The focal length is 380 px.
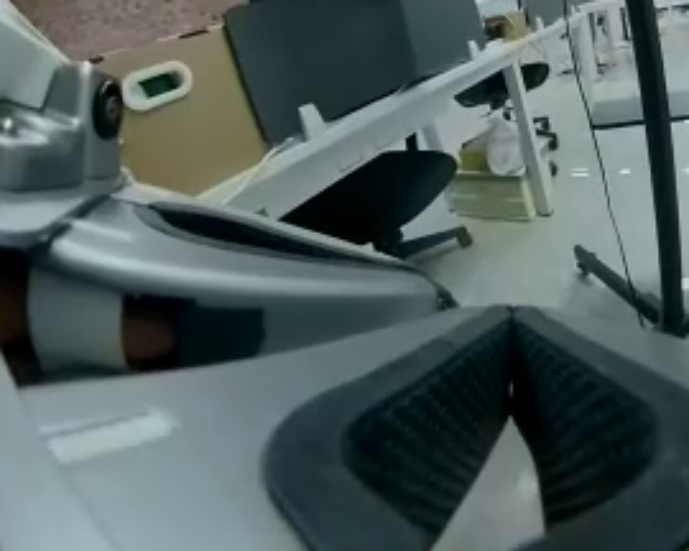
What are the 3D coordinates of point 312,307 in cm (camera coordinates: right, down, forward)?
(-0.8, 0.8, 10.2)

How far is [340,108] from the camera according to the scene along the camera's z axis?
2.358 ft

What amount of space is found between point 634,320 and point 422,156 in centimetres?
83.6

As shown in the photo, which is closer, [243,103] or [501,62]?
[243,103]

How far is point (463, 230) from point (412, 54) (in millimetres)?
834

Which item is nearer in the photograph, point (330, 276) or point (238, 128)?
point (330, 276)

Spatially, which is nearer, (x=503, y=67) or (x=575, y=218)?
(x=503, y=67)

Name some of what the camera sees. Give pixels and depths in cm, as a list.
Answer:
- stand [644,21]: 37.2 cm

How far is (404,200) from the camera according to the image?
3.614 ft

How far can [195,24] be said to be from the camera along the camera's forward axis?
3.06m

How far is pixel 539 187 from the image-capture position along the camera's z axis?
4.497 feet

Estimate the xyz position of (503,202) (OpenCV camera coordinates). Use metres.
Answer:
(0.637, -0.274, 1.493)

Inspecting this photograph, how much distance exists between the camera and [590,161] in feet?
5.30

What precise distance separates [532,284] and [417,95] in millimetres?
743

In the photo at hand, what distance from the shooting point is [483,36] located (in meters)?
0.96

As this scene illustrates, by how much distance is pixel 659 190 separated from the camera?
53.1 cm

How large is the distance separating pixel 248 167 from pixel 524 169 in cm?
112.1

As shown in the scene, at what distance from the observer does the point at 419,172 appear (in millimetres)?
1174
